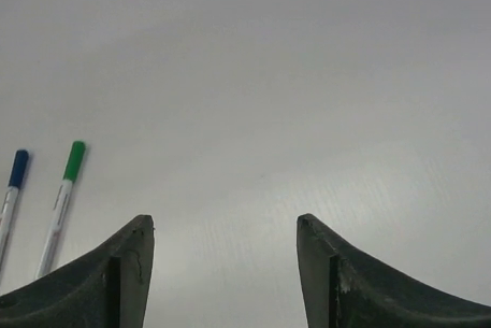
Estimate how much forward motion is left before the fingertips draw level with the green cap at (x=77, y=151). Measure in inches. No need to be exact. 8 inches from the fingertips.
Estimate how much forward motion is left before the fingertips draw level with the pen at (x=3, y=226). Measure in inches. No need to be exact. 5 inches from the fingertips.
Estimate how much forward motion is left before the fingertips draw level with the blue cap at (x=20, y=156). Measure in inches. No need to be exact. 8 inches from the fingertips.
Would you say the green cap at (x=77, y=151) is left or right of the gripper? Left, that's it.
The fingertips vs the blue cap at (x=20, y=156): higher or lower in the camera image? In the camera image, the fingertips appear lower than the blue cap at (x=20, y=156).
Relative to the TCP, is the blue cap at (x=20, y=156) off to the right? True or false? false
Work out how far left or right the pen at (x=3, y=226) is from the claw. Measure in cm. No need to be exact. Should be 21 centimeters to the left.
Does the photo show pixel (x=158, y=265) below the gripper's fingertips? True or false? True.
